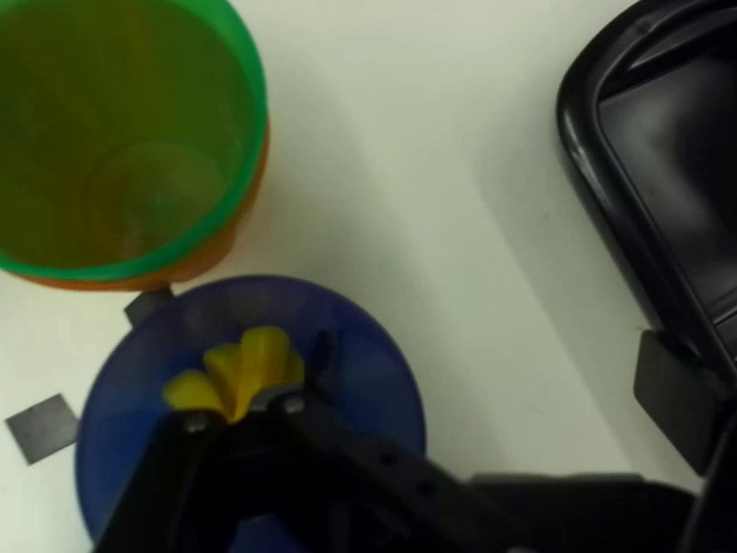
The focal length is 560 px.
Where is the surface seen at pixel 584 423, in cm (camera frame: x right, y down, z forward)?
(8.2, 5.6, 21.3)

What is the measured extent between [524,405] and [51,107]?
0.185 meters

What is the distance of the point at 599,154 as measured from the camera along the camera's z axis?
0.201 metres

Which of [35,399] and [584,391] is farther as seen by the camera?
[584,391]

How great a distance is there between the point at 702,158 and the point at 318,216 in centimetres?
16.4

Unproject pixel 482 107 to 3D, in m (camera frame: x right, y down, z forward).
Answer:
(0.047, -0.069, 0.231)

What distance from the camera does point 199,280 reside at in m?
0.206

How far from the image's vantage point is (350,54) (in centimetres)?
22.7

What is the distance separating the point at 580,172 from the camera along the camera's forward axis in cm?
20.7

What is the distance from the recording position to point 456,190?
0.223 m

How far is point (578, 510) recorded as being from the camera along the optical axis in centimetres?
8.8

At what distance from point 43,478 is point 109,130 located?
118 mm

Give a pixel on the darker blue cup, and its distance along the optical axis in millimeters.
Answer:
(370, 392), 148 millimeters

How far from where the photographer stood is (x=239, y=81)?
0.148 m

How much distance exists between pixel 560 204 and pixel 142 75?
159 millimetres

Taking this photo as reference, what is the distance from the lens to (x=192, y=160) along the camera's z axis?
0.201 metres

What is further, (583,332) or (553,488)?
(583,332)
